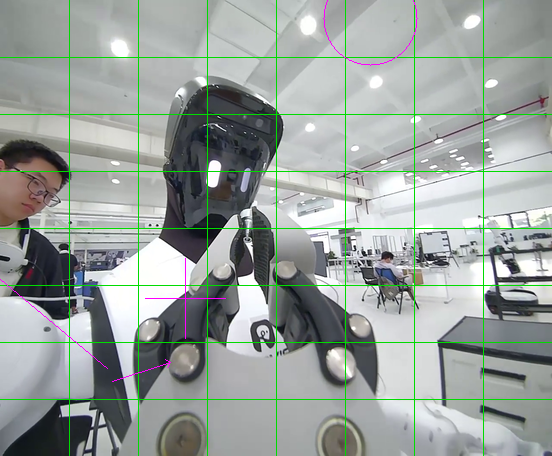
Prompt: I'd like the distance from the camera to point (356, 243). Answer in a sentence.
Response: The distance between the lens and point (356, 243) is 5.91 m.

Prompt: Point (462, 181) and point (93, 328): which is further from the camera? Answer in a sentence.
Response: Of the two, point (462, 181) and point (93, 328), the farther is point (462, 181).

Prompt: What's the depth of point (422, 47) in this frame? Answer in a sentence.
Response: The camera is separated from point (422, 47) by 2.83 m.

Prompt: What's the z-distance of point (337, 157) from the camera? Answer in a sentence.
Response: From the lens, point (337, 157) is about 5.61 m away.

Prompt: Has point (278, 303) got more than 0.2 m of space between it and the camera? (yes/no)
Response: no

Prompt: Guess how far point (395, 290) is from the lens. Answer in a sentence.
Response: The picture puts point (395, 290) at a depth of 3.09 m.

